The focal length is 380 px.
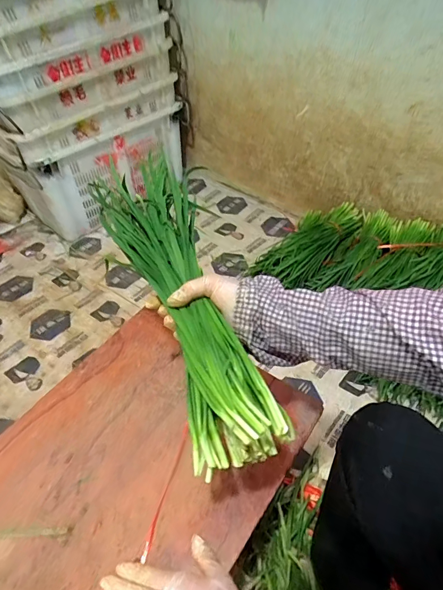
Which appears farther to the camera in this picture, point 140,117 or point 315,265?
point 140,117

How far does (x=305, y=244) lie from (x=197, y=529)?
872mm

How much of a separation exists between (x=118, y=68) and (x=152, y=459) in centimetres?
113.9

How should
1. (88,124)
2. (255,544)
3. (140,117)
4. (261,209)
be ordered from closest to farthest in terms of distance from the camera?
(255,544) → (88,124) → (140,117) → (261,209)

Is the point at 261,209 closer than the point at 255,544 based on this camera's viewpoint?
No

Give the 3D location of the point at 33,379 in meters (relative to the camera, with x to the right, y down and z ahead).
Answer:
(-0.522, 0.236, 1.051)

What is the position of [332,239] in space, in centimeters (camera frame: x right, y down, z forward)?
(35.3, -17.6, 119.9)

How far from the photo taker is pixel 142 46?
3.899 feet

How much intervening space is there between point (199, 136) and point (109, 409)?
127.3 centimetres

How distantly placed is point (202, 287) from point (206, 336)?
0.197ft

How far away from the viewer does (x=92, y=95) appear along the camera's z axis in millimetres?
1160

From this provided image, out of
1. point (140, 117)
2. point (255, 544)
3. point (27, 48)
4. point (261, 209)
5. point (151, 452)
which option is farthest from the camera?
point (261, 209)

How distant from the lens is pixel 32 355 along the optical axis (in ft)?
3.625

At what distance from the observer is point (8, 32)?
95.0 cm

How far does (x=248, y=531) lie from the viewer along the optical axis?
0.478 meters

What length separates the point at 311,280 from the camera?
113.4 cm

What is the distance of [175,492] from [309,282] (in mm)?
767

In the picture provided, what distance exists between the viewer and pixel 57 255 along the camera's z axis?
1378mm

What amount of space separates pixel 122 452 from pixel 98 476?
4.4cm

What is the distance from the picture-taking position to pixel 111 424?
591mm

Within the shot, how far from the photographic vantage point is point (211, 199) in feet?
5.260

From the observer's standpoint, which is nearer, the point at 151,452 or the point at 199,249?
the point at 151,452

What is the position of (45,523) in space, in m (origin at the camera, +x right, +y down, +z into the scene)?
(-0.228, 0.297, 0.489)
